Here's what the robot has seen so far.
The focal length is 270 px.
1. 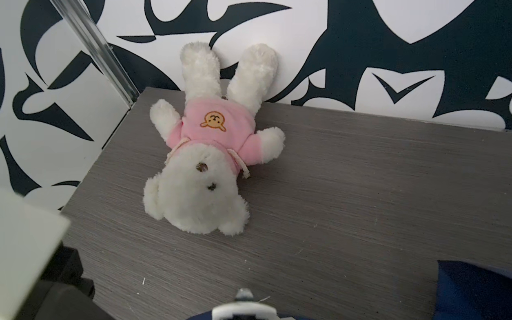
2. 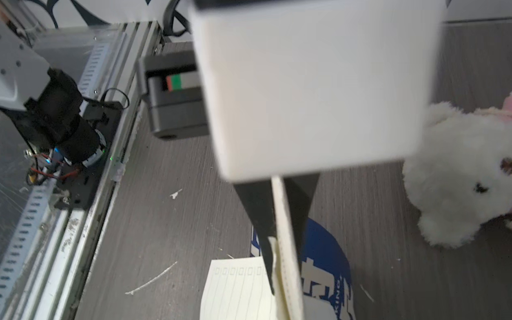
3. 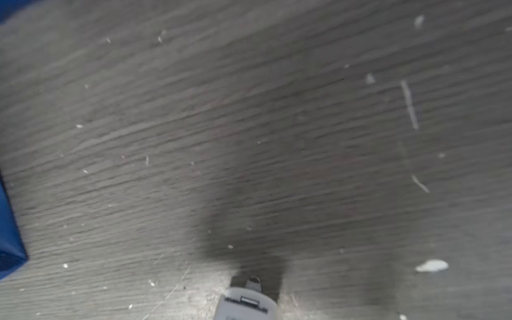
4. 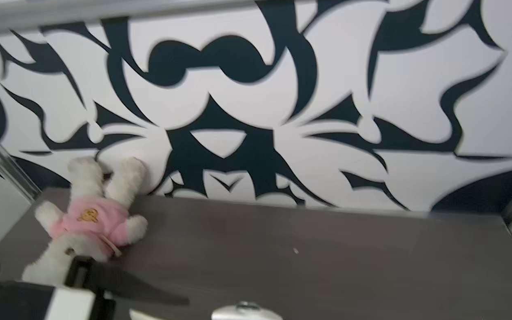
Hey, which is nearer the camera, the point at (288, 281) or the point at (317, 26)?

That's the point at (317, 26).

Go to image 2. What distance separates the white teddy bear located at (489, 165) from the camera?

Looks like 27.1cm.

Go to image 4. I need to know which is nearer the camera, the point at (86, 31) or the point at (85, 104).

It's the point at (86, 31).

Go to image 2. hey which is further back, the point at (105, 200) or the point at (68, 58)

That would be the point at (68, 58).

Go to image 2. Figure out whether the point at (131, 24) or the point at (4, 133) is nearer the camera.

The point at (4, 133), by the look of it.

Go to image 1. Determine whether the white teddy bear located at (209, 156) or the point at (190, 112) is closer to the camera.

The white teddy bear located at (209, 156) is closest.

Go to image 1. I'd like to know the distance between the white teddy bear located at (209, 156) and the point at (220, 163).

About 1.7cm.

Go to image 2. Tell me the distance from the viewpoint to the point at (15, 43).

The point at (15, 43) sits about 32.0cm away.

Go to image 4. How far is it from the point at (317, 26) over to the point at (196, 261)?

roughly 44.7cm

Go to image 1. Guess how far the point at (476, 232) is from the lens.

About 34.5cm.

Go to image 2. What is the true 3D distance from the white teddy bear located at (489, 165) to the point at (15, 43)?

They're about 51.7cm apart.

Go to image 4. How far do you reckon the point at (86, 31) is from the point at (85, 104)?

Around 15.1cm.

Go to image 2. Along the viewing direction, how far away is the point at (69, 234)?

Depth: 40.5cm.

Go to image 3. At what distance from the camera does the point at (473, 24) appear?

That's 9.0cm.

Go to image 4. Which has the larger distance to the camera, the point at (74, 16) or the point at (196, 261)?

The point at (196, 261).

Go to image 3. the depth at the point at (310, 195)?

Approximately 10.5cm.

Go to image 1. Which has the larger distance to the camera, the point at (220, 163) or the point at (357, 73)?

The point at (357, 73) is farther.

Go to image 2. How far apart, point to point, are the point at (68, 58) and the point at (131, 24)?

That's roughly 15.3cm.

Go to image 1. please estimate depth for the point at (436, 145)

Somewhere near 42.6cm.

